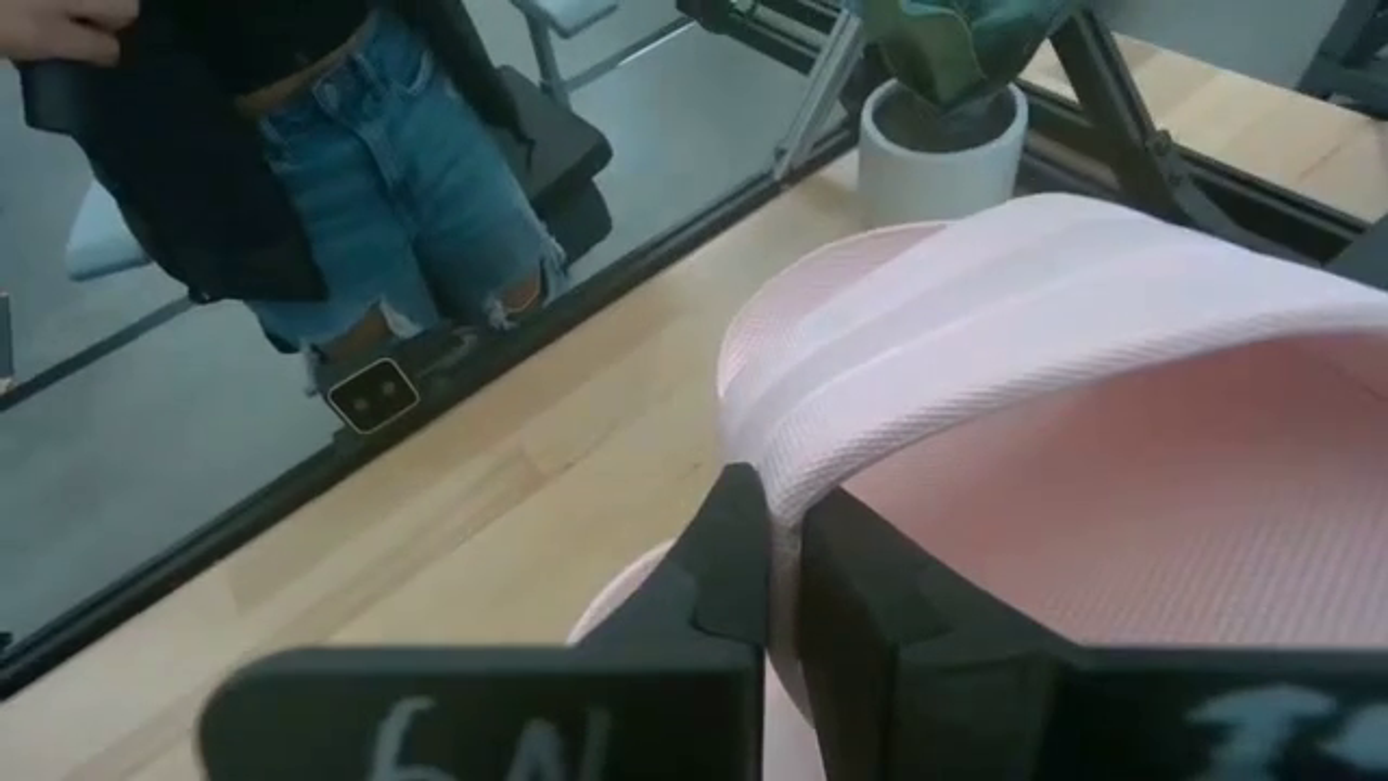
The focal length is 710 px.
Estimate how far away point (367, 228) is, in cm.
80.0
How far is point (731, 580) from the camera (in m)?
0.07
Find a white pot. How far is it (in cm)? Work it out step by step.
Pixel: (918, 185)
Edge pixels: (859, 154), (1020, 154)
Span in pixels = 1020 - 859 = 161 px
Actual span: about 9.4 cm
Depth = focal length * actual span / span in pixels = 710 * 9.4 / 161 = 41.5 cm
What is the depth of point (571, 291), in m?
0.49
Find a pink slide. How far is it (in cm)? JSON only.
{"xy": [1202, 378], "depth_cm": 12.8}
